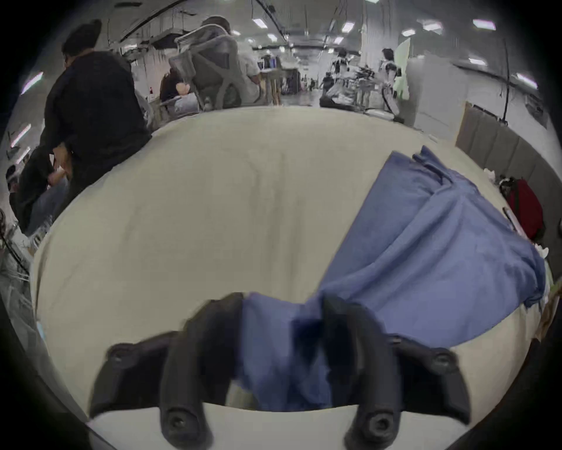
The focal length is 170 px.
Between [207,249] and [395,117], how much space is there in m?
3.195

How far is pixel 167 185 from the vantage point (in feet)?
0.754

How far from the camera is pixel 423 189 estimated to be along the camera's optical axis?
199 millimetres

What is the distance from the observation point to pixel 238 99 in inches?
33.84

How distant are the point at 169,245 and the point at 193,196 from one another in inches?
3.19

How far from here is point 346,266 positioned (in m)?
0.132

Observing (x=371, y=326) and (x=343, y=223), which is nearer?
(x=371, y=326)

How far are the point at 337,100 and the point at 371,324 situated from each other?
3.912 metres

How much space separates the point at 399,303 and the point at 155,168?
0.474m

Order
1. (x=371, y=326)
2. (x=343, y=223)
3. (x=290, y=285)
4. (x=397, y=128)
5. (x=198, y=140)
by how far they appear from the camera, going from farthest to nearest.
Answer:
(x=397, y=128)
(x=198, y=140)
(x=343, y=223)
(x=290, y=285)
(x=371, y=326)

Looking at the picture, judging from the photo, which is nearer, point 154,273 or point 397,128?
point 154,273

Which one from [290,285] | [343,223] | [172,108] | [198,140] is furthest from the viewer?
[172,108]

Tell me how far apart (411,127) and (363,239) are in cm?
341.8

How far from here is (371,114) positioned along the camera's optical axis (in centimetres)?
209.2

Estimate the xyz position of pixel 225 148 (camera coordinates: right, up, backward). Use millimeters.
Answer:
(-118, 161, -314)

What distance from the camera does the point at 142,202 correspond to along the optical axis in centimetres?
20.3

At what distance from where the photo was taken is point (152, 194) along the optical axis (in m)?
0.215

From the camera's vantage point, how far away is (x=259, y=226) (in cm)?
16.3

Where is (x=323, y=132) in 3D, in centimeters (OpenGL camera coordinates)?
(10.9, 24.2, -38.2)

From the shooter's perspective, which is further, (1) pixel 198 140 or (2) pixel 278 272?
(1) pixel 198 140

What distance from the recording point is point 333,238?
0.152 meters

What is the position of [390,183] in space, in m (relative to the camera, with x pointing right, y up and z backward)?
(0.165, 0.063, -0.213)

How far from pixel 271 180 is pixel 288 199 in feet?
0.155
